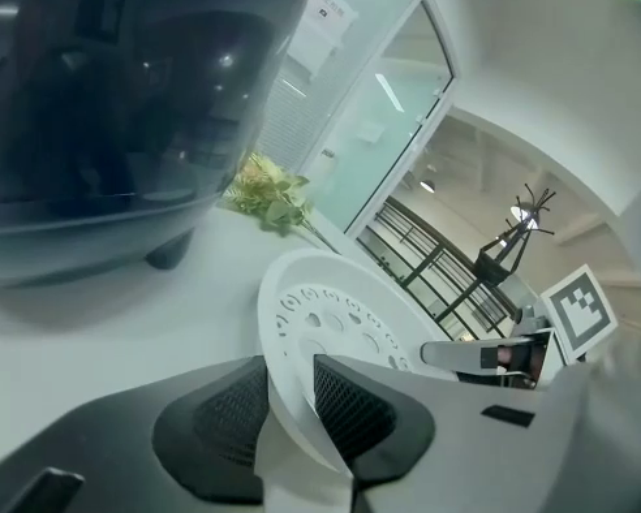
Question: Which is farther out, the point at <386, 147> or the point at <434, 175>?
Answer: The point at <434, 175>.

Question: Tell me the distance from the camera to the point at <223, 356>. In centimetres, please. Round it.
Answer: About 11 centimetres.

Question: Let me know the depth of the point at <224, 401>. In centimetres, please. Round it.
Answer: About 6 centimetres.

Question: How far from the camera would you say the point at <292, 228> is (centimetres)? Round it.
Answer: About 34 centimetres.

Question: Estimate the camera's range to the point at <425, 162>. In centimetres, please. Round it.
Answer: About 449 centimetres.

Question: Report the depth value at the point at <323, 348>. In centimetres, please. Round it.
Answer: About 15 centimetres.

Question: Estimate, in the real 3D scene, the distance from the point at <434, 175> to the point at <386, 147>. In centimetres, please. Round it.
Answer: About 390 centimetres.

